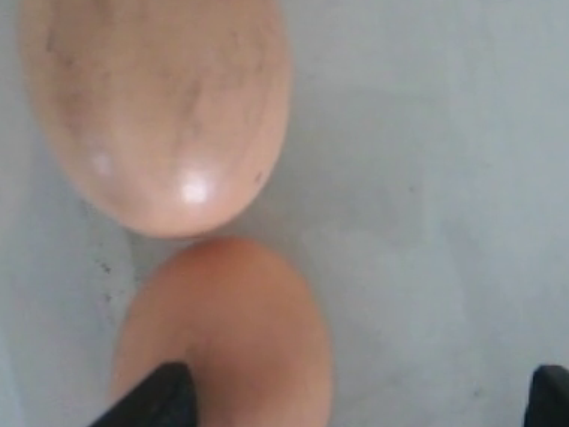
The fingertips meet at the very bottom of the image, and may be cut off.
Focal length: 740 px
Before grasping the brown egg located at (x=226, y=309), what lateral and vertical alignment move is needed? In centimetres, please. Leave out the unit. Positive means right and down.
-2.5, -1.0
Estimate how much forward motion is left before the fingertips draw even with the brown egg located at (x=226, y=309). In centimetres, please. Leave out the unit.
1.8
